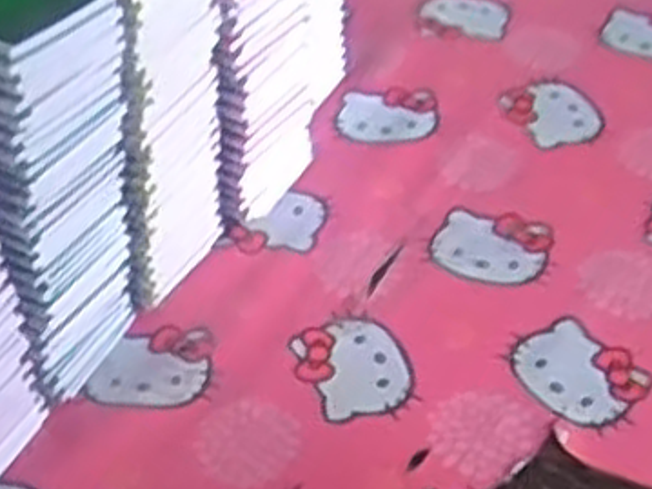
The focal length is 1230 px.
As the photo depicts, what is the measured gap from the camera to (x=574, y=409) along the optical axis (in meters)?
0.78

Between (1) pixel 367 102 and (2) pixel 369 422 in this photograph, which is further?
(1) pixel 367 102

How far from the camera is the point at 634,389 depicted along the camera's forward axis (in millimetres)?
789

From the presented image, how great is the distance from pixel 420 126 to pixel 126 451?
393 mm

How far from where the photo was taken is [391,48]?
1072 millimetres

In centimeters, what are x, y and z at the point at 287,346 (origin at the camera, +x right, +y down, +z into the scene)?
(-2.5, 6.7, 80.8)

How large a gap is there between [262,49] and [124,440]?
274mm

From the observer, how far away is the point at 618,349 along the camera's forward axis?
0.81 meters

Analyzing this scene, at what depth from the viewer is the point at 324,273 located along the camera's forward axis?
2.828 ft

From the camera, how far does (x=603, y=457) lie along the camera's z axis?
74.9cm

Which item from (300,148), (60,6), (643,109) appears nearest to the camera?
(60,6)

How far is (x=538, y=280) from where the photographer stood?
2.864ft

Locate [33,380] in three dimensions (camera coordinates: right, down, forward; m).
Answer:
(-0.177, 0.083, 0.732)

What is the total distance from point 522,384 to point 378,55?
36.9 centimetres

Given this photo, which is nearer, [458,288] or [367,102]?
[458,288]

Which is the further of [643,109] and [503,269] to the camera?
[643,109]

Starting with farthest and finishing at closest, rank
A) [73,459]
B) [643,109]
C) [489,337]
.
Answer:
1. [643,109]
2. [489,337]
3. [73,459]

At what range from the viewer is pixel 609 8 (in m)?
1.14

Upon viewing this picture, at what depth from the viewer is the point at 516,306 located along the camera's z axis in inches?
33.45

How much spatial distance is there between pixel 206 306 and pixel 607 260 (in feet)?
0.94

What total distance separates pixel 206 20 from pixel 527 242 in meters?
0.29

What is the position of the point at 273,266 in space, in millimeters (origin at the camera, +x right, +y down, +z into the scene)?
(-38, 16, 875)

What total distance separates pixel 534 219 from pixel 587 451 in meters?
0.22
